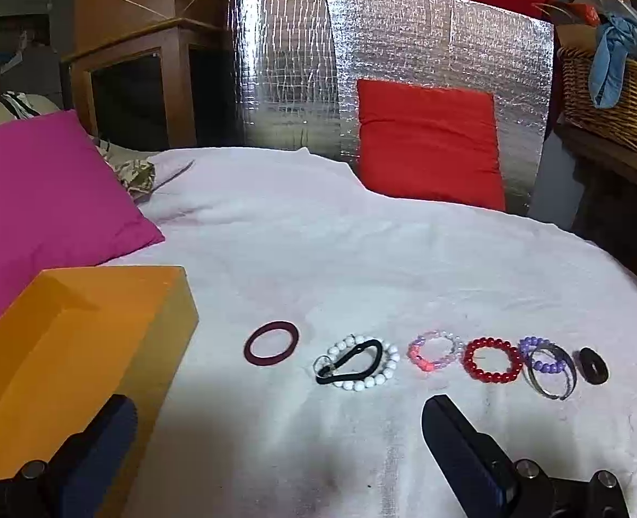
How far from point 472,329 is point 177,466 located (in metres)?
0.303

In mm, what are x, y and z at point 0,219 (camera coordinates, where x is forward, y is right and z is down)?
(307, -432, -75)

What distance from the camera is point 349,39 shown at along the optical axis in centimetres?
84.4

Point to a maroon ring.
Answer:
[272,342]

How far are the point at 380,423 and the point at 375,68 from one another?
0.957 metres

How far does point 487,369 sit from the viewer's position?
273 millimetres

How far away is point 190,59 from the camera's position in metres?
0.776

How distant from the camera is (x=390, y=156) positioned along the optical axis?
2.673 feet

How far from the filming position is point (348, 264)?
431mm

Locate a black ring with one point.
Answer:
(592, 365)

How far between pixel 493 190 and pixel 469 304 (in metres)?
0.571

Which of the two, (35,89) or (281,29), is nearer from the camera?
(281,29)

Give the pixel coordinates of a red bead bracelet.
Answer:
[494, 360]

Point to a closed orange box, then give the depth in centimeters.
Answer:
[42, 379], 23.0 centimeters

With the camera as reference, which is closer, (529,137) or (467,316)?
(467,316)

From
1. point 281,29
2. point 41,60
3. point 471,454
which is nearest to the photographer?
point 471,454

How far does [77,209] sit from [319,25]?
84.0 cm

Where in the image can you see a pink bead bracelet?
(433,351)

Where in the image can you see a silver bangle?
(551, 370)

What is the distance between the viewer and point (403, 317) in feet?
1.113

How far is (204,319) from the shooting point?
0.326 metres

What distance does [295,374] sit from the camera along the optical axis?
0.272 metres

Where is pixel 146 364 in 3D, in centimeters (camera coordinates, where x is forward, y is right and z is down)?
(21.0, -12.3, 7.4)
